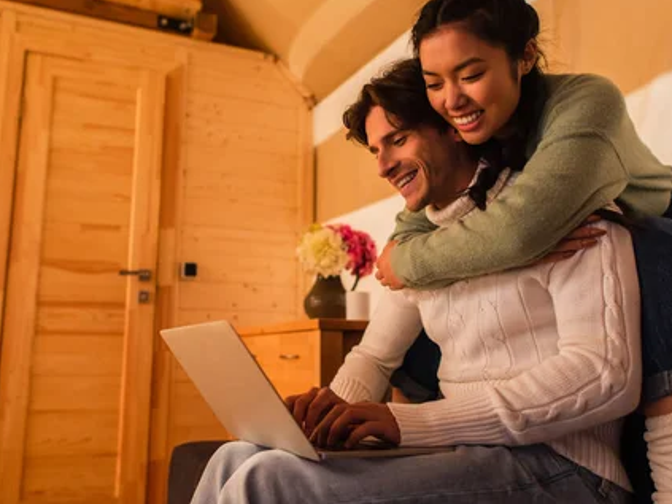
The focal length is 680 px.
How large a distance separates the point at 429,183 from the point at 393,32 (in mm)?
1663

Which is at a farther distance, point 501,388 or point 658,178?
point 658,178

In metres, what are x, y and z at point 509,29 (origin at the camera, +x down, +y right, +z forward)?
(-0.37, 0.28, 1.13)

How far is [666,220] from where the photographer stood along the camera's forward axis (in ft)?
3.47

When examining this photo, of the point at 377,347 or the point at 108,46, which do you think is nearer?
the point at 377,347

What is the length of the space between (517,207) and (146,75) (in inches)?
96.8

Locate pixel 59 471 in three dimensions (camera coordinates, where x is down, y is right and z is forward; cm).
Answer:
(87, -110, 267)

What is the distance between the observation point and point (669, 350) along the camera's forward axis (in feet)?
3.08

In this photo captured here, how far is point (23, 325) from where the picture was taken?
2.66 metres

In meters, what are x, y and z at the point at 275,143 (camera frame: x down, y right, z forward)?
(-0.53, -0.30, 3.32)

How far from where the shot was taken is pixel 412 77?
49.1 inches

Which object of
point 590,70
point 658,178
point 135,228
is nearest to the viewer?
point 658,178

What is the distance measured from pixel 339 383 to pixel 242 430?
1.12 feet

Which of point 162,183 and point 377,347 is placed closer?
point 377,347

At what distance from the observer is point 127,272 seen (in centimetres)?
286

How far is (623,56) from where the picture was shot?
1.76 metres

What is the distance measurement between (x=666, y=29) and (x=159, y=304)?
215 cm

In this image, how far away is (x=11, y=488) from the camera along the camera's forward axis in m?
2.58

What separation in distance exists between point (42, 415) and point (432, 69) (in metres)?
2.23

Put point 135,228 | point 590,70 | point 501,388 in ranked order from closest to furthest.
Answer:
point 501,388 → point 590,70 → point 135,228

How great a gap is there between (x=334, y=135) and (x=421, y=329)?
2005 millimetres

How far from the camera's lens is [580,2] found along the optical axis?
189 cm

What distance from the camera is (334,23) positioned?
2.89m
